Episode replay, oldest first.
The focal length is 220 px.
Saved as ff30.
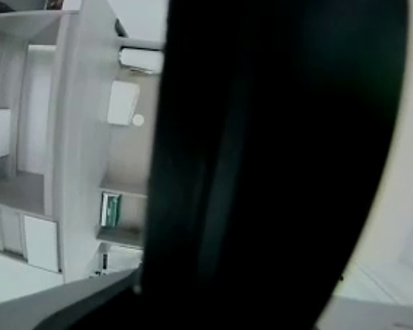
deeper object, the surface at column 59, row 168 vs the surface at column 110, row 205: The surface at column 110, row 205
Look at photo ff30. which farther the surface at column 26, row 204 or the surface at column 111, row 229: The surface at column 111, row 229
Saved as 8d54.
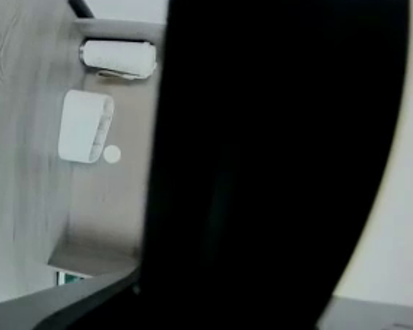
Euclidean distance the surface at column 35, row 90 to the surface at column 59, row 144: 0.161 m
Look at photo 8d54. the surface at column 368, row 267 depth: 0.752 m
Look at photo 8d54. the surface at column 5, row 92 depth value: 0.248 m
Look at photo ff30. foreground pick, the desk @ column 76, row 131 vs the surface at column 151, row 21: The desk @ column 76, row 131
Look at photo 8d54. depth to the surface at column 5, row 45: 0.222 m
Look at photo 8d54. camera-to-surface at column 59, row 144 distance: 0.454 m
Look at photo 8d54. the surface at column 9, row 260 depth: 0.296 m
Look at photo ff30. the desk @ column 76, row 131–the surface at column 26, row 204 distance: 0.330 m
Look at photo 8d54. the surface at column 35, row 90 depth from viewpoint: 0.328 m
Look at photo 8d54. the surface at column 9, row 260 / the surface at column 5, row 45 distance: 0.384 m
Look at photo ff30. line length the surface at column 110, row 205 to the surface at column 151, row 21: 0.862 m
